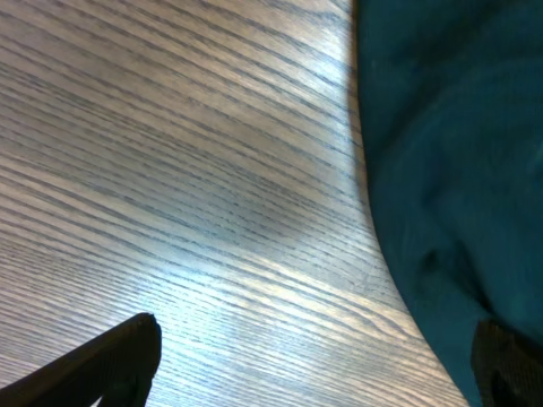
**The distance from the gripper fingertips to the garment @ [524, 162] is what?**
Approximately 154 millimeters.

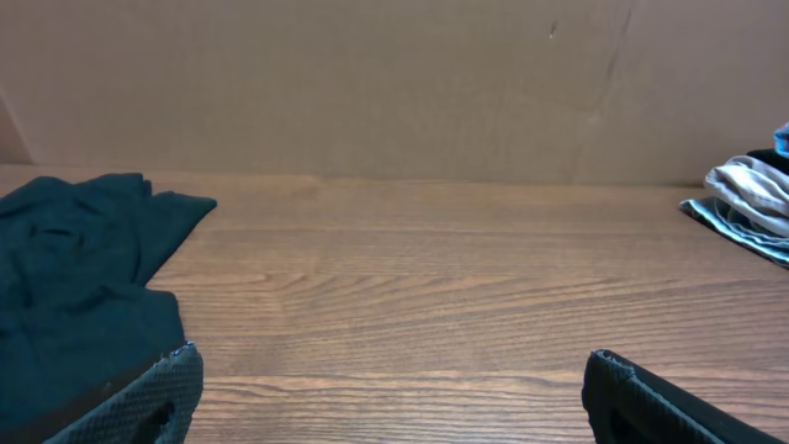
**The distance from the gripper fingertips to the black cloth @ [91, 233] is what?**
Approximately 439 millimeters.

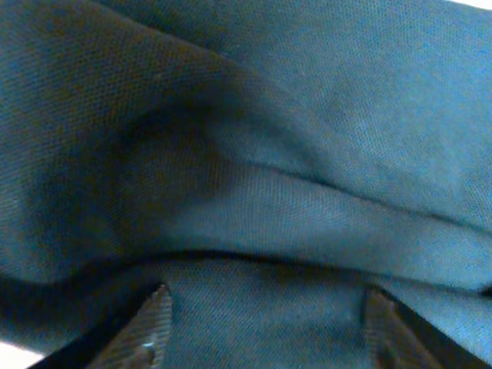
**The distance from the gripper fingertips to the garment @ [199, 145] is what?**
Approximately 50 millimeters.

